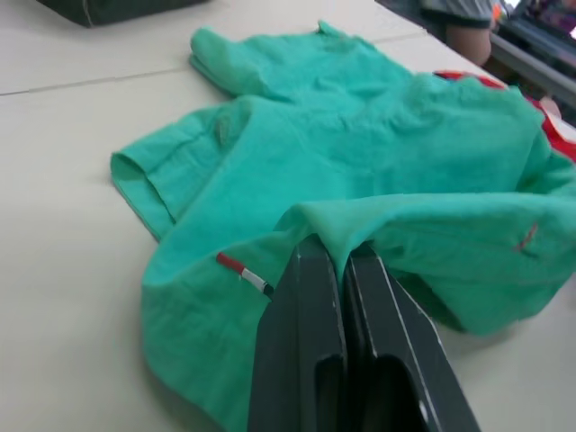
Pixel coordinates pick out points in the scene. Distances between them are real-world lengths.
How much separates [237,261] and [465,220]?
2.92 inches

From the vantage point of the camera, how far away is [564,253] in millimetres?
141

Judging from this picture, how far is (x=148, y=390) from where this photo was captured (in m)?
0.131

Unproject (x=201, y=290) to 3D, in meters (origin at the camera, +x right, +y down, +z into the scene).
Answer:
(-0.029, 0.026, 0.124)

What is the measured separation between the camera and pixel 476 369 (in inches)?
7.46

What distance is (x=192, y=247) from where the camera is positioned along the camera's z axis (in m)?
0.163

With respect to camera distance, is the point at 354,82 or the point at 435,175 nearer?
the point at 435,175

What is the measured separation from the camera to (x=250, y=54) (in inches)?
13.06

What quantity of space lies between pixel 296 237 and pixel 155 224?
11.2cm

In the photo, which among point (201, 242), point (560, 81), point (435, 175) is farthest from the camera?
point (560, 81)

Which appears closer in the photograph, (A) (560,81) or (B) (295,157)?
(B) (295,157)

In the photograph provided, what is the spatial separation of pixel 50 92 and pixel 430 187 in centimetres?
25.4

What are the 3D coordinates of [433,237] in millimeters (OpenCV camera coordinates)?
(45, 6, 107)

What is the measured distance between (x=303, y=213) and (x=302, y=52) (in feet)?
1.085

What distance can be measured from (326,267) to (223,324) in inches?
2.37

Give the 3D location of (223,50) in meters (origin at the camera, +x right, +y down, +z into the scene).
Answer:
(-0.051, -0.138, 0.294)

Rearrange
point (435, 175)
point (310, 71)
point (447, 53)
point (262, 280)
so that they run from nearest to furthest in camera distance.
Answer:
point (262, 280), point (435, 175), point (310, 71), point (447, 53)

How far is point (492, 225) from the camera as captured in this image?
0.113 meters

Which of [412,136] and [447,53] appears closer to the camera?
[412,136]

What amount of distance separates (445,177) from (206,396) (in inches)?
7.42

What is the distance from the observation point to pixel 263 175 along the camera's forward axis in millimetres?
202

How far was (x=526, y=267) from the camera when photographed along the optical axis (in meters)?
0.140

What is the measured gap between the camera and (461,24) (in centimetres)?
87.7
